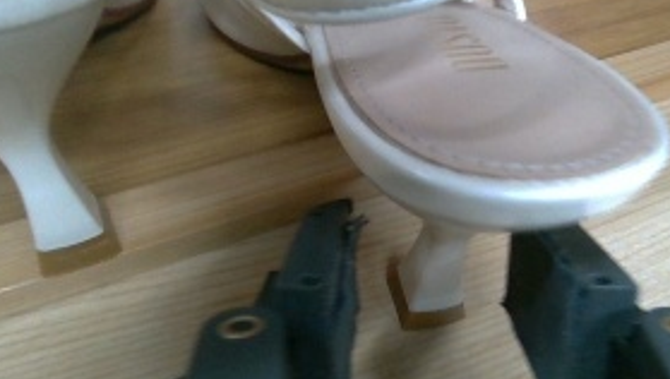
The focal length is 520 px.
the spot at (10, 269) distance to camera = 12.7 cm.
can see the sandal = Yes.
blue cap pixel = Not in view.
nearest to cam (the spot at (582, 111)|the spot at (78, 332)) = The spot at (582, 111).
